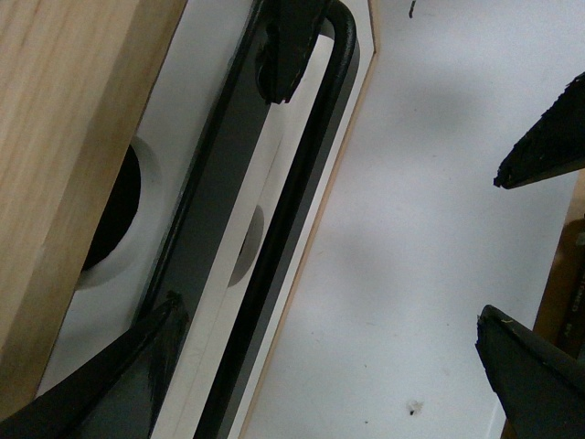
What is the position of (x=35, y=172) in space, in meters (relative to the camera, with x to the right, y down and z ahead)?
(-0.054, -0.011, 0.075)

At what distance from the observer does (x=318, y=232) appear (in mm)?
281

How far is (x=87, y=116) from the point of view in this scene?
0.242 ft

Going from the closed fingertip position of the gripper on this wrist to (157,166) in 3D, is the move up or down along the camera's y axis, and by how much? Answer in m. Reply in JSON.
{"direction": "up", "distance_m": 0.037}

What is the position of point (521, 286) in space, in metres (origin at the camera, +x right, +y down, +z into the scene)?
(0.150, 0.041, 0.238)

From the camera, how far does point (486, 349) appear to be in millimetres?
96

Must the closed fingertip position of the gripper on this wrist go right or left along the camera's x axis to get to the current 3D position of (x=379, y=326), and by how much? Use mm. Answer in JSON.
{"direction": "right", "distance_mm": 53}

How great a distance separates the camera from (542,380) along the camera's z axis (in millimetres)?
77

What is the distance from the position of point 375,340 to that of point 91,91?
9.28 inches

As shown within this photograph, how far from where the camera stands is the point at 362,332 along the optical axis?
0.261 metres

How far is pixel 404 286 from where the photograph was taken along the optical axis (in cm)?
25.7

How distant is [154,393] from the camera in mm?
84

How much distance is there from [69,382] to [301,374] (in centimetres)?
22.3

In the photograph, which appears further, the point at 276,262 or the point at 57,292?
the point at 276,262

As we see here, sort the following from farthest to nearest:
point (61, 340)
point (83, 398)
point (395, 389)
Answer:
point (395, 389) → point (61, 340) → point (83, 398)

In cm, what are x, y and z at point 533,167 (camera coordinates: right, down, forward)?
(8.1, -1.9, 12.1)

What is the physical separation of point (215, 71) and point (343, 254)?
19.1 centimetres

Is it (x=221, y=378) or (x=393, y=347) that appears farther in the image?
(x=393, y=347)

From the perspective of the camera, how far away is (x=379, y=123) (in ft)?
0.916

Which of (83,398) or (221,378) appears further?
(221,378)

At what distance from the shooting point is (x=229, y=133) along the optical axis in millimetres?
114

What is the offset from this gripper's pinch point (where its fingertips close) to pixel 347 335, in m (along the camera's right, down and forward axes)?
(0.031, 0.058, 0.162)

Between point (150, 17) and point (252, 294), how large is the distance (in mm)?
76

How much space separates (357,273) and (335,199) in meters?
0.059

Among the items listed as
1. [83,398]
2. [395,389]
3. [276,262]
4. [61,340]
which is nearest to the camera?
[83,398]

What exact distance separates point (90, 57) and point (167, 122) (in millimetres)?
23

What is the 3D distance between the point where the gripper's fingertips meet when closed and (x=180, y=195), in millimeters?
52
